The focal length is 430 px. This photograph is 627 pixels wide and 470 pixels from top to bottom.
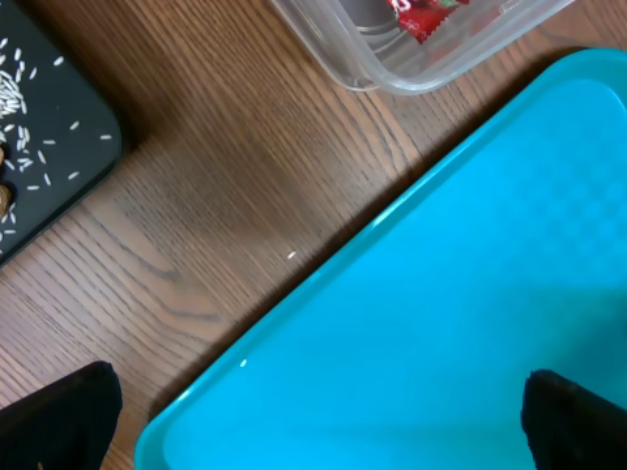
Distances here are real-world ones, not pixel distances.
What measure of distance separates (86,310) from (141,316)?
0.109ft

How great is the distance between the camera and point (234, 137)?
245mm

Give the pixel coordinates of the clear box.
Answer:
(359,59)

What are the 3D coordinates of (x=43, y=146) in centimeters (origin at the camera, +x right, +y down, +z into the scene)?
(-14.8, -4.9, 23.5)

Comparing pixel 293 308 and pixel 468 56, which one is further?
pixel 293 308

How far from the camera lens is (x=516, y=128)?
0.823ft

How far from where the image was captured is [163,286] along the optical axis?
26.6cm

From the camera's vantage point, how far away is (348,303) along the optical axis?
0.901 feet

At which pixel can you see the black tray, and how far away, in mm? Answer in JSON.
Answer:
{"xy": [75, 144], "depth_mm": 236}

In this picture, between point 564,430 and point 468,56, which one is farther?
point 468,56

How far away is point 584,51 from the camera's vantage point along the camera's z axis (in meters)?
0.230

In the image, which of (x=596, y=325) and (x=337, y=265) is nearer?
(x=337, y=265)

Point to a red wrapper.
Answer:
(427, 16)

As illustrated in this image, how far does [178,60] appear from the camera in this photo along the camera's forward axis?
0.759ft

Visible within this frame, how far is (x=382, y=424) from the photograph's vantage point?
11.94 inches

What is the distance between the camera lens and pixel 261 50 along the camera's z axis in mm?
233

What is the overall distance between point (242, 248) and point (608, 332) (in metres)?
0.263

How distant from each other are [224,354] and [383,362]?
0.350ft

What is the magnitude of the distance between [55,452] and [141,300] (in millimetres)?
201

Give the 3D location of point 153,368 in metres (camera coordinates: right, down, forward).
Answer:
(-0.105, 0.088, 0.281)
